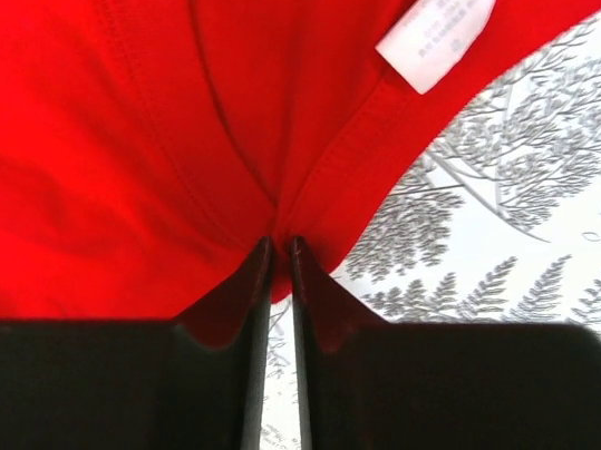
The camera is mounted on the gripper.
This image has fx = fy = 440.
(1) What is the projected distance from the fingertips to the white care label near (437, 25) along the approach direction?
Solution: approximately 0.5 in
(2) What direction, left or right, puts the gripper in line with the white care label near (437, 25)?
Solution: right
